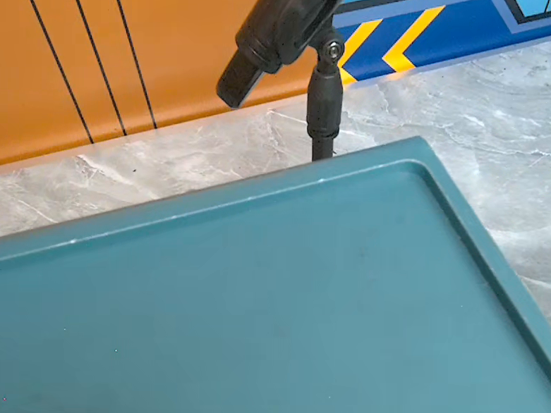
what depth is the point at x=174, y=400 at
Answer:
Around 4.7 inches.
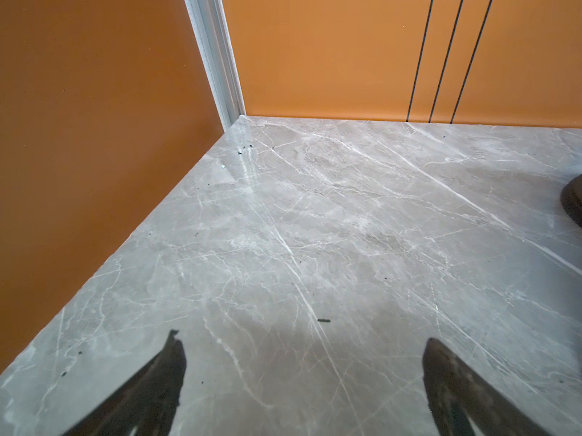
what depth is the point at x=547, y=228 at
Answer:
Around 8.7 inches.
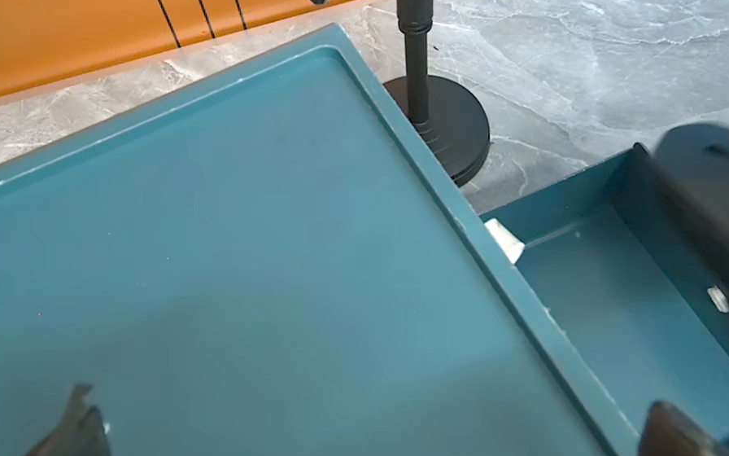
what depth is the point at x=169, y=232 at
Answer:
Around 6.3 inches.
